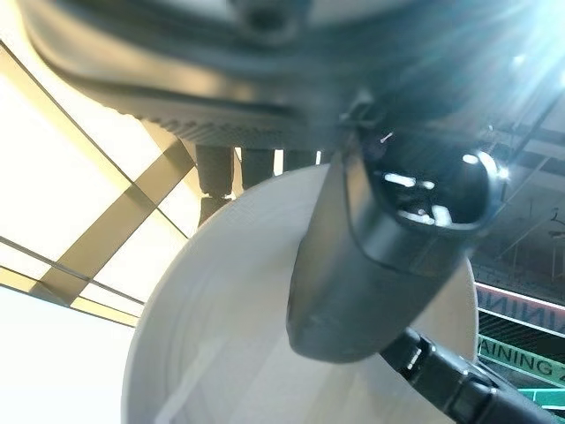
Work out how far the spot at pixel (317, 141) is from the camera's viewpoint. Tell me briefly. Approximately 6.4 centimeters.
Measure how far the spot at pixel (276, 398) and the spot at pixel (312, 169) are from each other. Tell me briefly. approx 9.9 centimeters
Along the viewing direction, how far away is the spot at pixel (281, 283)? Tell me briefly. The spot at pixel (281, 283) sits about 12.0 centimeters away.
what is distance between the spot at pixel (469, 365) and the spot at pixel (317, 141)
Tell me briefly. About 11.4 centimeters, straight-line.
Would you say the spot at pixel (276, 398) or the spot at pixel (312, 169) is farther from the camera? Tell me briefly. I'd go with the spot at pixel (276, 398).
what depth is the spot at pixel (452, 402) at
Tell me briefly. It's 11.2 centimeters away.
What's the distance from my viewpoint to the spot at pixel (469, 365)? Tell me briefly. 11.3 centimeters from the camera.
